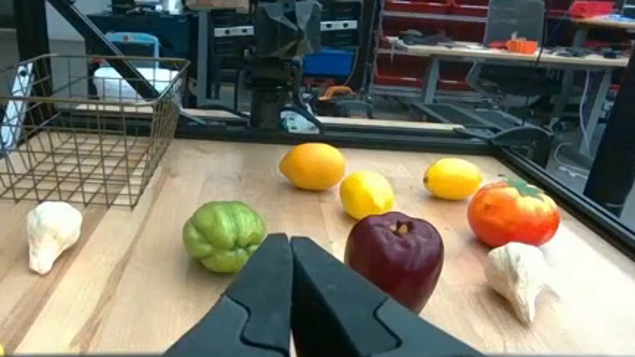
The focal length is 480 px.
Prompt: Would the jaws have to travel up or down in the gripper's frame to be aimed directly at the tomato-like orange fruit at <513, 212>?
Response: down

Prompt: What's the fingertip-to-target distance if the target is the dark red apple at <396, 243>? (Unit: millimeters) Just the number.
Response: 242

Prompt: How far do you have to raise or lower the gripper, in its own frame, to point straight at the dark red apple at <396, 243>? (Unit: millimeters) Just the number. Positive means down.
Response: 106

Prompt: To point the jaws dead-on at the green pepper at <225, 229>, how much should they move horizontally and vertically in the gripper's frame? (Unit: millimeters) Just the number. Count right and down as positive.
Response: (-30, 124)

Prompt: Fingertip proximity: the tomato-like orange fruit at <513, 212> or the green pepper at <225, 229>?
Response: green pepper

